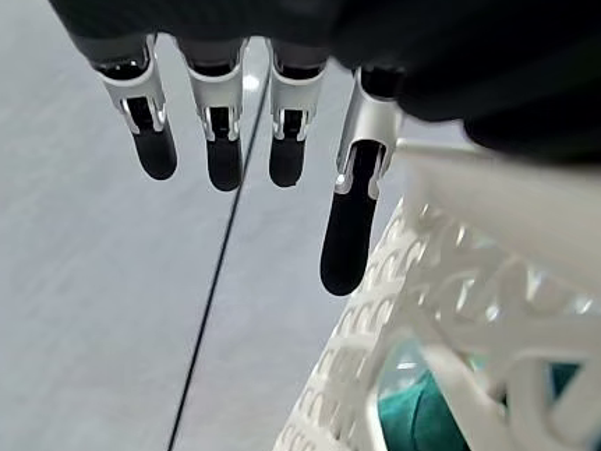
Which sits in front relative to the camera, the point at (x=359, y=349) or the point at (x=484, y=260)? The point at (x=484, y=260).
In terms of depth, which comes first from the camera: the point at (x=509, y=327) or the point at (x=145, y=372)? The point at (x=509, y=327).
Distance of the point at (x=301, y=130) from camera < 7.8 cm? Nope.
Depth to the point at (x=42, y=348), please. 47.9 cm.
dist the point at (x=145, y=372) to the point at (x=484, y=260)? 41.7 cm.
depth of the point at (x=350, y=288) 14.5 cm.
